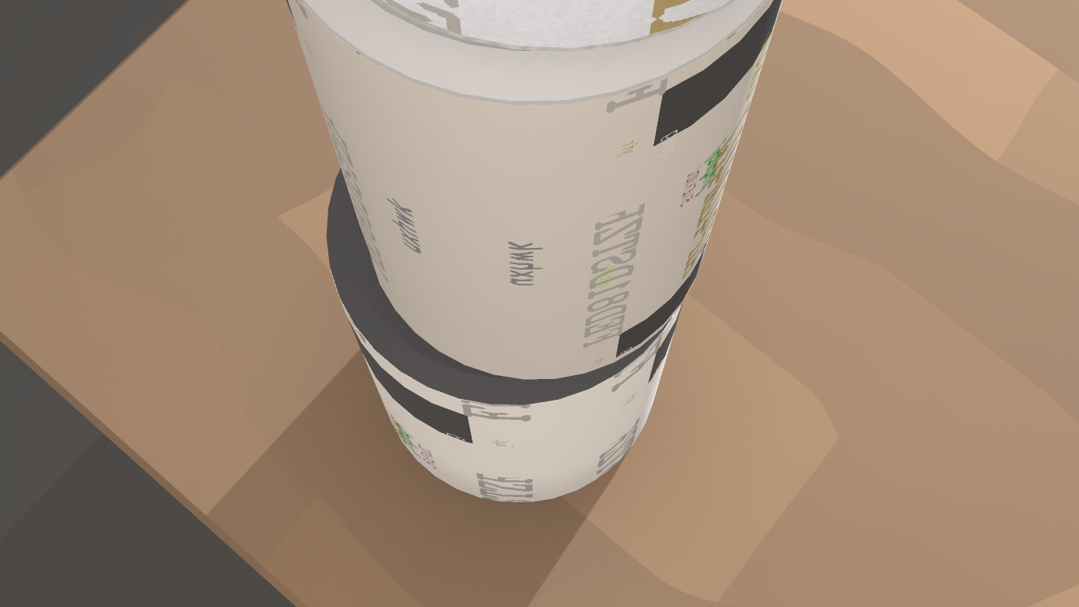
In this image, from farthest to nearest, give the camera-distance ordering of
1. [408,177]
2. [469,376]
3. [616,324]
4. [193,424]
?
[193,424] → [469,376] → [616,324] → [408,177]

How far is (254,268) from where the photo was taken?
39.2 cm

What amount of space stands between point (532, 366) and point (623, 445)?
103 millimetres

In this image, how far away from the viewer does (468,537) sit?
0.368 meters

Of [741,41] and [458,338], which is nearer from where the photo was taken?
[741,41]

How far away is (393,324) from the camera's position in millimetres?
271

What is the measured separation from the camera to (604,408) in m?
0.295

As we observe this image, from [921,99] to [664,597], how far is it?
0.532 feet

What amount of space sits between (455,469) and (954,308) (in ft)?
0.483

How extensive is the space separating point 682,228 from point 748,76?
0.128ft

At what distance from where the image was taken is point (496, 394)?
0.883ft

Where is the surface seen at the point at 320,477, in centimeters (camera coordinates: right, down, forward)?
(-5.8, 4.6, 37.3)

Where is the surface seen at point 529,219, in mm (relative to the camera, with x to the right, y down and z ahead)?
(-1, -11, 188)

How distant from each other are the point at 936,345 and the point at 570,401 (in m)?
0.149

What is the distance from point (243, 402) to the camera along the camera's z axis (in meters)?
0.380

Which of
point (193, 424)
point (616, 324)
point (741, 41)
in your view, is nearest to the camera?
point (741, 41)

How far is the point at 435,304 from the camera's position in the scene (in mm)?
236

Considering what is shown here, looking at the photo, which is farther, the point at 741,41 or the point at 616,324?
the point at 616,324

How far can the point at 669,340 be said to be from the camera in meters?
0.301

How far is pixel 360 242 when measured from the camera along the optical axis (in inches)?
10.89

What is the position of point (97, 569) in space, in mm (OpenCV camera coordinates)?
(-391, 236, 1249)

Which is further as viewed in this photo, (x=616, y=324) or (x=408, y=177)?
(x=616, y=324)

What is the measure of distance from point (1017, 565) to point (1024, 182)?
0.108 meters
